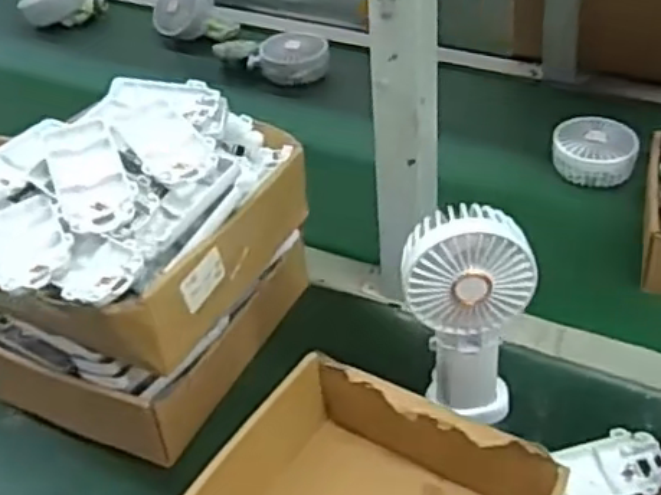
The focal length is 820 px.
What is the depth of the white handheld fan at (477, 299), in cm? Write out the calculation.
Edge pixels: (486, 204), (440, 405)
Real size ~ 14.6 cm
Apparent size = sqrt((486 - 440)**2 + (405 - 204)**2) = 206 px
Distance from the camera = focal length * real size / apparent size = 820 * 14.6 / 206 = 58.1 cm
